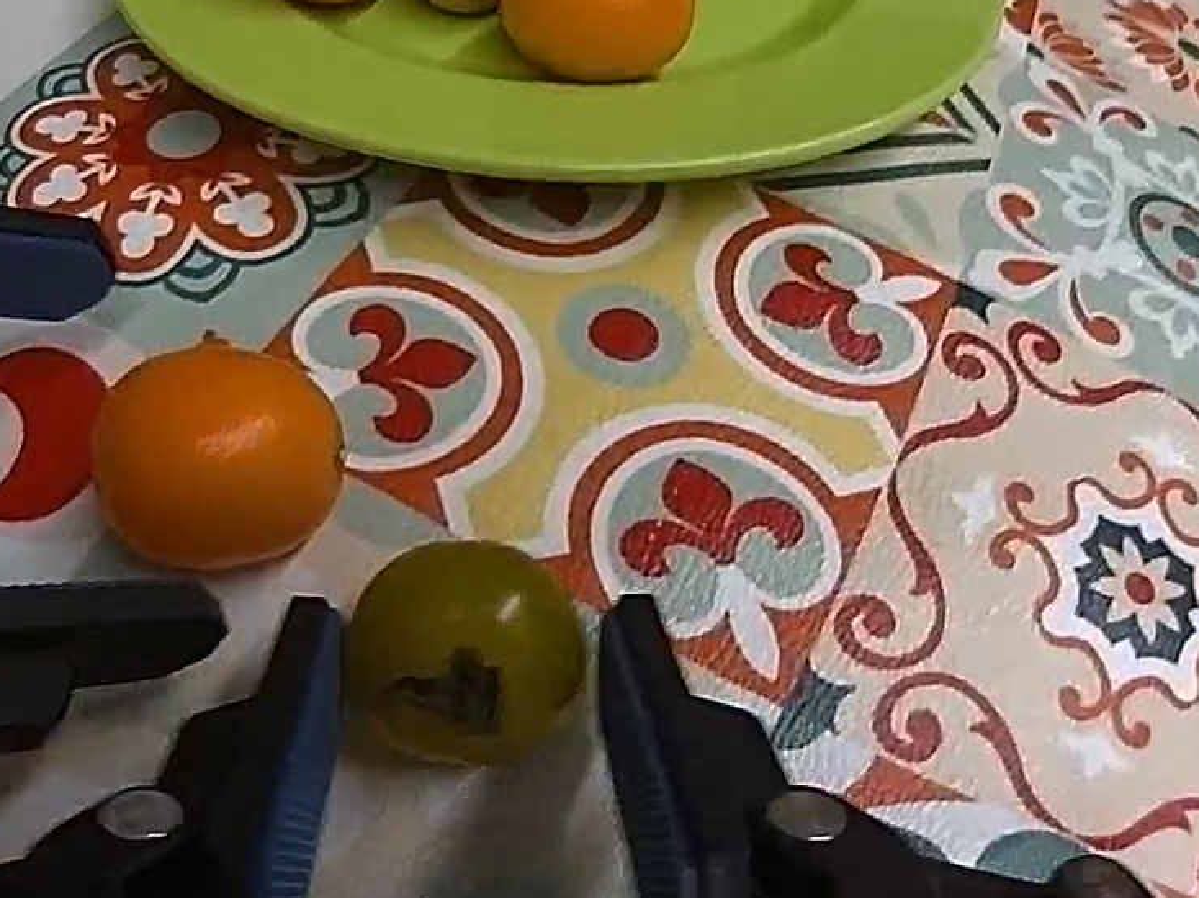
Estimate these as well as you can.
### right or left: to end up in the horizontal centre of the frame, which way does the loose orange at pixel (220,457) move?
right

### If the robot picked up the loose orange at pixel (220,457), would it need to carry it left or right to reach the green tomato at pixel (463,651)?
right

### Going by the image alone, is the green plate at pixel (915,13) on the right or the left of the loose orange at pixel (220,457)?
right

